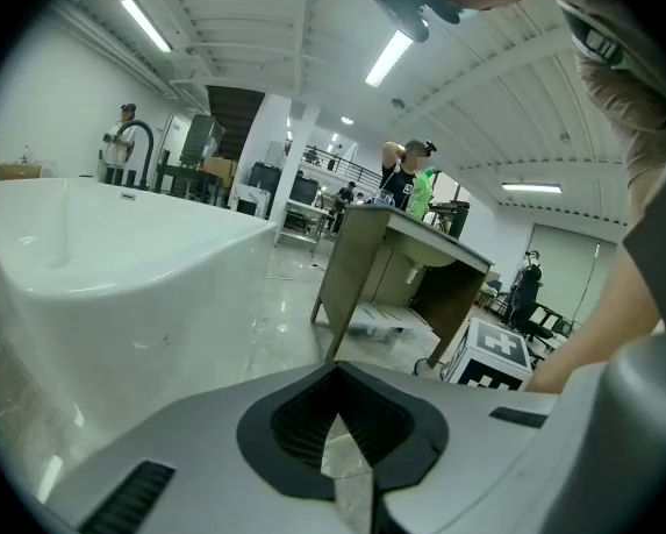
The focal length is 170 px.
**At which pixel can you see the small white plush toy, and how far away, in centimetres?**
This photo doesn't show any small white plush toy.

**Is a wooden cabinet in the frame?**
yes

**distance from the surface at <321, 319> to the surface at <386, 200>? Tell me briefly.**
The estimated distance from the surface at <386, 200> to the surface at <321, 319> is 79.7 cm.

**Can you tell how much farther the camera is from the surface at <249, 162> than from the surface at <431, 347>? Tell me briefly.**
Relative to the surface at <431, 347>, the surface at <249, 162> is further back by 144.2 cm.

